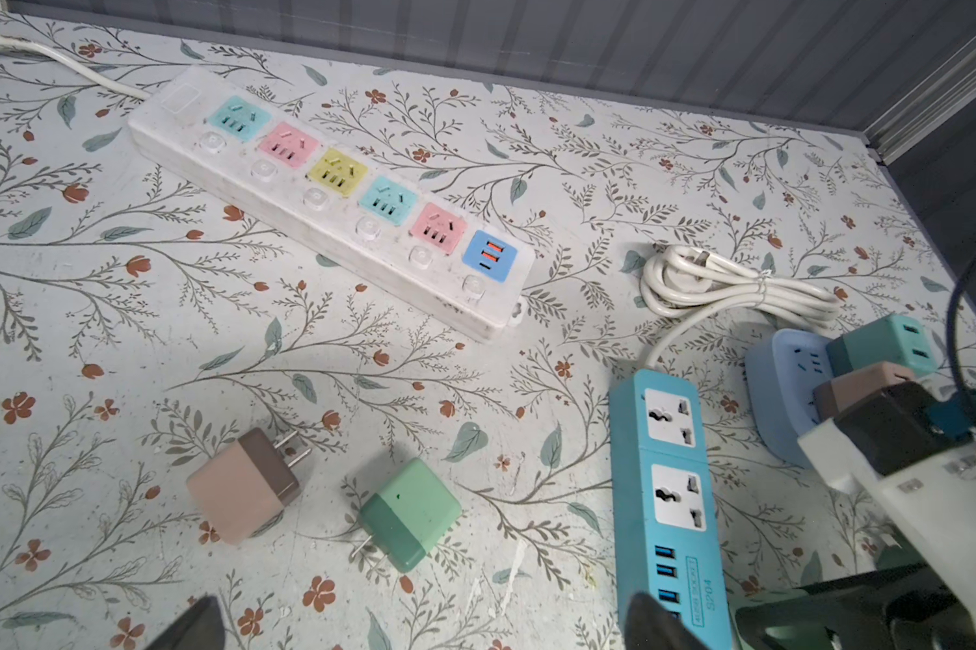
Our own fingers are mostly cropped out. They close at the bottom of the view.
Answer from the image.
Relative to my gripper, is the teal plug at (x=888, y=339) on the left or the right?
Right.
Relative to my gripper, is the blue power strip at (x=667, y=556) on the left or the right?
Right.
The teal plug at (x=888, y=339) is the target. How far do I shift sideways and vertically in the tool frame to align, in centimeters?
32.5 centimeters right and 3.0 centimeters down.
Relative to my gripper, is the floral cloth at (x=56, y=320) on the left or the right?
Left.
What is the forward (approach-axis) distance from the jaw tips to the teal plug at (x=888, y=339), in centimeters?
21.4 centimeters.
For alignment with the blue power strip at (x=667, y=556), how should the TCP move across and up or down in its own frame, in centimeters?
14.4 centimeters right and 11.6 centimeters down.
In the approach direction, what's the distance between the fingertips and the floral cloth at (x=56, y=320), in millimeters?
198 millimeters.
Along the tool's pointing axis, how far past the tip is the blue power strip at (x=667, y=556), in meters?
0.119 meters.
